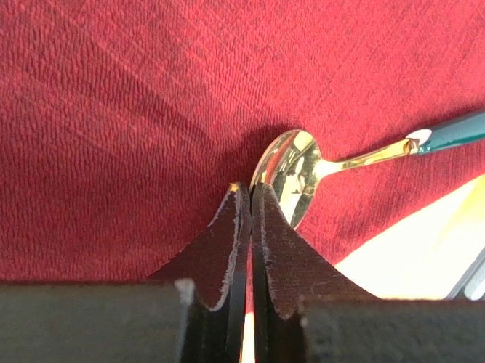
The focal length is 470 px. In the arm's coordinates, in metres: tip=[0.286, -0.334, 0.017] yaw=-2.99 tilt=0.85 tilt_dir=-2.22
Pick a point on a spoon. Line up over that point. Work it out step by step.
Spoon: at (293, 168)
Going straight down, the gripper lands at: (237, 190)
Offset right in the picture ≈ 0.020 m
Offset up in the picture ≈ 0.004 m
Picture right, in the arm's axes = (cos(yaw), sin(yaw)) = (cos(-2.99), sin(-2.99)) = (-0.989, -0.151)
Picture up, in the arm's axes = (-sin(yaw), cos(yaw)) = (0.151, -0.989)
Move = offset right × picture right + offset up × picture up = 0.020 × (-0.989, -0.151) + 0.004 × (0.151, -0.989) = (-0.019, -0.007) m
Target = tip + move = (0.286, -0.334) + (-0.019, -0.007) = (0.267, -0.341) m
Length of the move = √((-0.019)² + (-0.007)²) = 0.02025 m
Lined up before the move (within 0.02 m)? 0.02025 ≥ 0.02, so no
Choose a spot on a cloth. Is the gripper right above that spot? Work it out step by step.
Cloth: at (67, 33)
Going straight down, the gripper lands at: (237, 190)
Offset right in the picture ≈ -0.051 m
Offset up in the picture ≈ 0.053 m
Picture right, in the arm's axes = (cos(yaw), sin(yaw)) = (cos(-2.99), sin(-2.99)) = (-0.989, -0.151)
Picture up, in the arm's axes = (-sin(yaw), cos(yaw)) = (0.151, -0.989)
Move = offset right × picture right + offset up × picture up = -0.051 × (-0.989, -0.151) + 0.053 × (0.151, -0.989) = (0.058, -0.045) m
Target = tip + move = (0.286, -0.334) + (0.058, -0.045) = (0.344, -0.379) m
Length of the move = √(0.058² + (-0.045)²) = 0.073 m
Lined up (within 0.02 m)? 0.073 ≥ 0.02, so no
